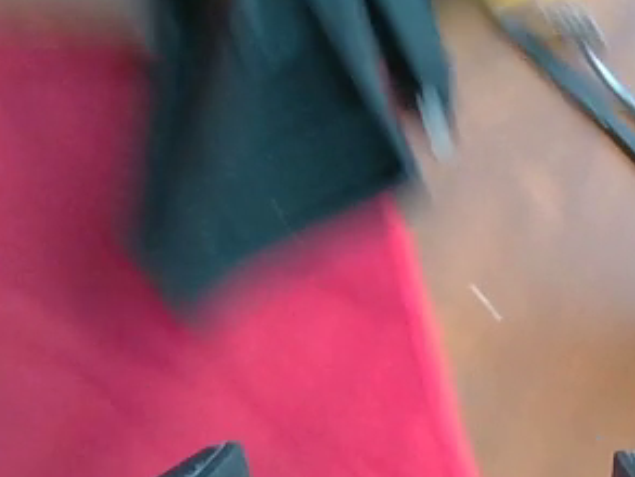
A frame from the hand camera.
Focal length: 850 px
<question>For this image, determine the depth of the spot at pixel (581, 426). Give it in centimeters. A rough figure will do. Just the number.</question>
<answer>43</answer>
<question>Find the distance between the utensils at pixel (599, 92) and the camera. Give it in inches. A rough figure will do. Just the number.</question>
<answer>21</answer>
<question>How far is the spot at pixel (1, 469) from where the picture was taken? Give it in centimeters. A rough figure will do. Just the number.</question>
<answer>24</answer>
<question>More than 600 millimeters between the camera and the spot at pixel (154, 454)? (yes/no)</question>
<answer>no</answer>
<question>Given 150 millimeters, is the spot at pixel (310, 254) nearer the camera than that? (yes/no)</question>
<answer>no</answer>
